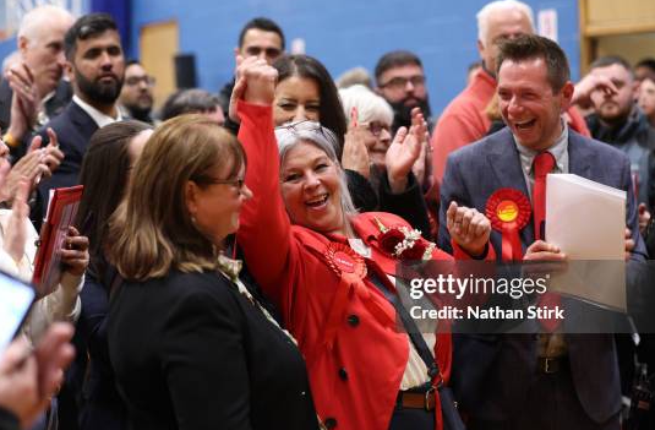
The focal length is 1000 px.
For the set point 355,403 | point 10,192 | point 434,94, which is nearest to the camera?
point 355,403

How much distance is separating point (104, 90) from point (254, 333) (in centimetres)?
257

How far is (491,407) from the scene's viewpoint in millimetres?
2965

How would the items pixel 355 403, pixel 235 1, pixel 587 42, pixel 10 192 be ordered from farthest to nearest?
pixel 235 1, pixel 587 42, pixel 10 192, pixel 355 403

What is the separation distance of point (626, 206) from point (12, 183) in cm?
183

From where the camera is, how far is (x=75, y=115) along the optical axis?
13.8ft

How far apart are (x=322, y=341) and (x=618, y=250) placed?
92cm

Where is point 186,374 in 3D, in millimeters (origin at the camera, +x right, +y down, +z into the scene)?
(-276, 312, 1954)

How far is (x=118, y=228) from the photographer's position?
2233 mm

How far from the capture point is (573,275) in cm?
282

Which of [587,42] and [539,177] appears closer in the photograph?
[539,177]

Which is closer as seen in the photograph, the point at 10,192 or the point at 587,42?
the point at 10,192

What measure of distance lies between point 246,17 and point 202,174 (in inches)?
359

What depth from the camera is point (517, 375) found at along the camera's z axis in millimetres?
2943

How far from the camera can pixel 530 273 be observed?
2.83 metres

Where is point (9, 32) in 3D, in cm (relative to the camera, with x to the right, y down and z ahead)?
(-450, -258, 1409)

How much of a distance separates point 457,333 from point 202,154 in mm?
1152

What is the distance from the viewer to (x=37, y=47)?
16.8ft

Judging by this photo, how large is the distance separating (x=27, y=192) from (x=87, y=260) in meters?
0.25

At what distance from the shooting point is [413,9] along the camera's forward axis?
8.87 metres

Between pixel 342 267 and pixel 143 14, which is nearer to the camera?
pixel 342 267

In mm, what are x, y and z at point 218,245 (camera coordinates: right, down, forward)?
(-240, 67, 2192)

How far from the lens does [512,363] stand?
2945 millimetres
